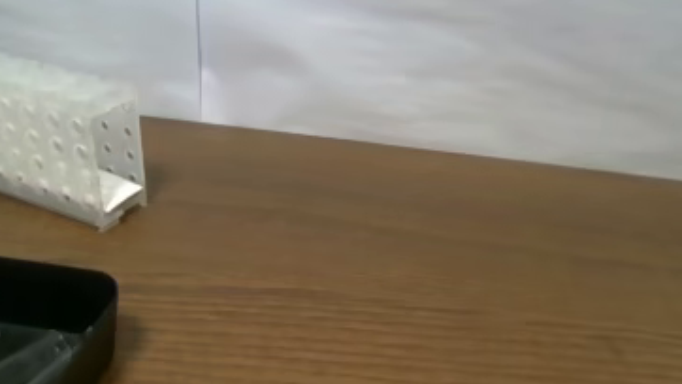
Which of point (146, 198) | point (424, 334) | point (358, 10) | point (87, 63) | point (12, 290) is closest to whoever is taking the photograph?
point (12, 290)

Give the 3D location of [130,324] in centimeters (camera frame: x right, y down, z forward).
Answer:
(-12.6, 8.0, 36.3)

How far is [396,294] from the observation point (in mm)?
416

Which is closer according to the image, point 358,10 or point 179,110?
point 358,10

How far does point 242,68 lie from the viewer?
615 millimetres

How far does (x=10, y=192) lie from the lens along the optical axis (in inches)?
19.16

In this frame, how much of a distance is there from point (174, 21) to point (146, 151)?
4.99 inches

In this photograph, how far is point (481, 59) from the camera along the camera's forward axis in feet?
1.96

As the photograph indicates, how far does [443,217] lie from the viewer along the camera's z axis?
52.0 centimetres

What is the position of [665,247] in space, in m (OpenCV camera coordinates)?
(0.270, 0.046, 0.508)

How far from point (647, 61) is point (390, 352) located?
40.3 centimetres

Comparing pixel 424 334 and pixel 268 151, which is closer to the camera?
pixel 424 334

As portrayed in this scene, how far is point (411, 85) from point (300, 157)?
12.9cm

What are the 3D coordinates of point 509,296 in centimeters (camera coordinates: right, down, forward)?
(11.8, 7.3, 42.5)

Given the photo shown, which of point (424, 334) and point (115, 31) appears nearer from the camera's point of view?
point (424, 334)

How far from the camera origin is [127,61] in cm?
62.2

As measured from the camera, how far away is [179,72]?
62.2 centimetres

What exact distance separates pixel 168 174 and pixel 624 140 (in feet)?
1.45

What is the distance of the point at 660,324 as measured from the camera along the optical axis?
1.348 ft

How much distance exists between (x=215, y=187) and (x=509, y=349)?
11.04 inches

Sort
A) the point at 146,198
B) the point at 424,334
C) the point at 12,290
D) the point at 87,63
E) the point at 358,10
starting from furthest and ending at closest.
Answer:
the point at 87,63
the point at 358,10
the point at 146,198
the point at 424,334
the point at 12,290

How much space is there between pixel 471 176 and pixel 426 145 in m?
0.06

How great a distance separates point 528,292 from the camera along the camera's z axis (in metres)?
0.43
